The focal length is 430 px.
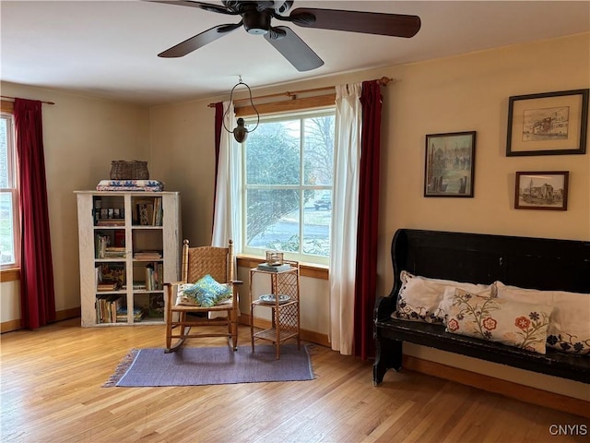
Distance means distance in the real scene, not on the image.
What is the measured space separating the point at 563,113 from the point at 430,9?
1.13 metres

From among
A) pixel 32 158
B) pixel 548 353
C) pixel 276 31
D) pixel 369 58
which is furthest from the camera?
pixel 32 158

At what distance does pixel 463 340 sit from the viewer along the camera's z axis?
2.60 meters

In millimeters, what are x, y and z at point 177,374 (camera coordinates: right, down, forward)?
(-883, 1147, 3227)

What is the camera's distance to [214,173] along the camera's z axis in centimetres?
466

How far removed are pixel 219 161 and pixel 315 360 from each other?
215 centimetres

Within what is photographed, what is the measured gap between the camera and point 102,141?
4.79 m

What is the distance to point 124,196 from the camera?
4.33 metres

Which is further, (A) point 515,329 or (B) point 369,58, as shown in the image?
(B) point 369,58

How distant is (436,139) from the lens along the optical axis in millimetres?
3137

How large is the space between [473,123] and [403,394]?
1.93 meters

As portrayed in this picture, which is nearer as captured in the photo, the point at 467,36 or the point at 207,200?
the point at 467,36

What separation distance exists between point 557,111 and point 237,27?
6.74 feet

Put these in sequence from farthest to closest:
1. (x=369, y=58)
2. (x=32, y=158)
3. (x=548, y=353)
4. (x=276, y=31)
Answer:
(x=32, y=158), (x=369, y=58), (x=548, y=353), (x=276, y=31)

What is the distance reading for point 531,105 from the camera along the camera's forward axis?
2.75 meters

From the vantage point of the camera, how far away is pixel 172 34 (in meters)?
2.61

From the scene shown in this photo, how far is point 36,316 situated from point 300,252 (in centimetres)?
265

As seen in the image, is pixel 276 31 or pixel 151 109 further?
pixel 151 109

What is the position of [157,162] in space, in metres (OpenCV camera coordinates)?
(-1.67, -0.71, 5.20)

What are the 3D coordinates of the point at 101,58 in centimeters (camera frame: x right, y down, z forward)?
(-142, -120, 317)

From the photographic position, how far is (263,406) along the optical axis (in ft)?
9.04

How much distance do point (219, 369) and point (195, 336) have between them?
482 mm

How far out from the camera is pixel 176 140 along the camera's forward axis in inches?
195
